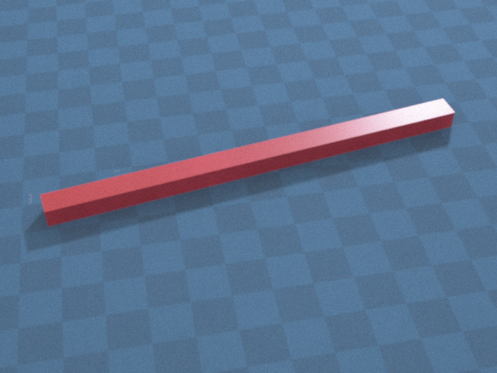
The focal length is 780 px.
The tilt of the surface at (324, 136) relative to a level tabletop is 0°.
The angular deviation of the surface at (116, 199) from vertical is 1°.
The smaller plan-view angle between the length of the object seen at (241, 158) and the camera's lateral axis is 19°.
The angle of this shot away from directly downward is 46°.
